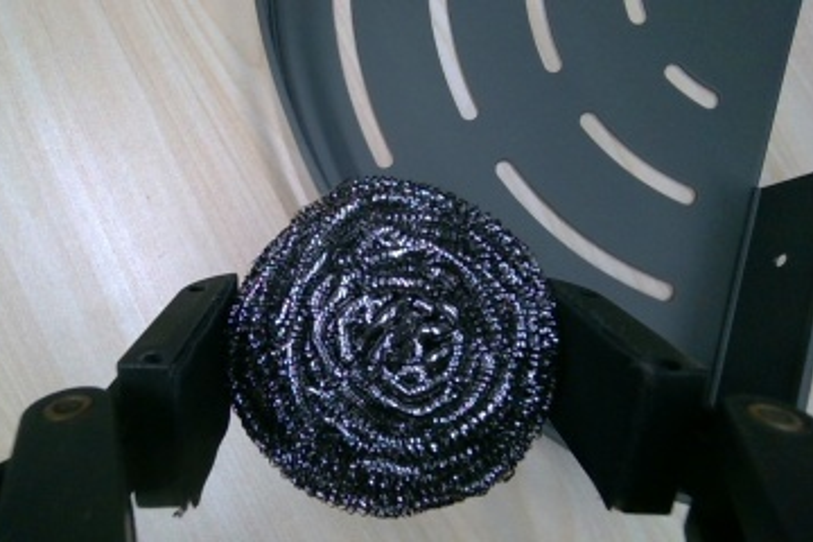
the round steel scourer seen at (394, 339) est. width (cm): 4.8
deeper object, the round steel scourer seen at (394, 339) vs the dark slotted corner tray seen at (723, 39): dark slotted corner tray
